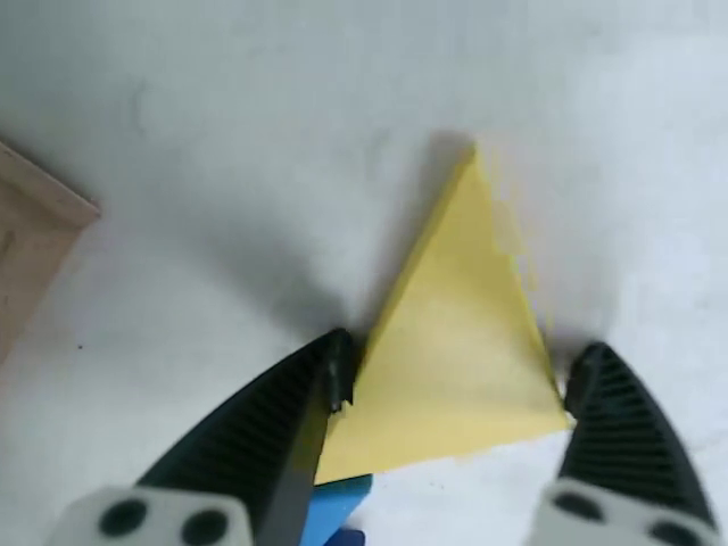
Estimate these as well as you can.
How far is the surface at (245, 130) away from the yellow triangle at (455, 330)?

Approximately 2 in

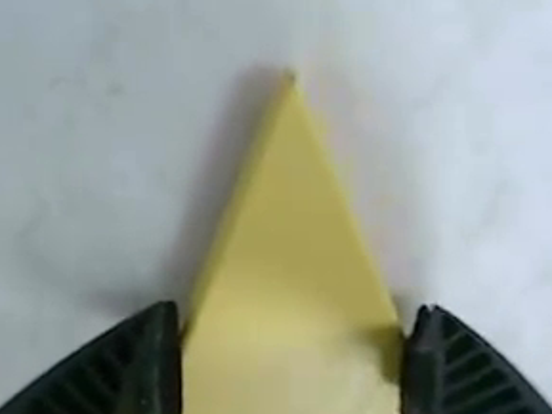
How far is the yellow triangle at (287, 245) away from the surface at (104, 338)?

Approximately 1 in

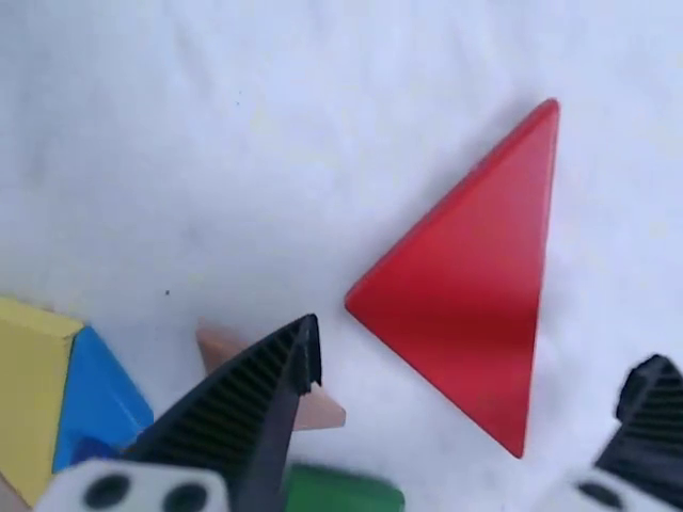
How far is the red triangle at (470, 300) away from the surface at (259, 97)?

Approximately 3 in

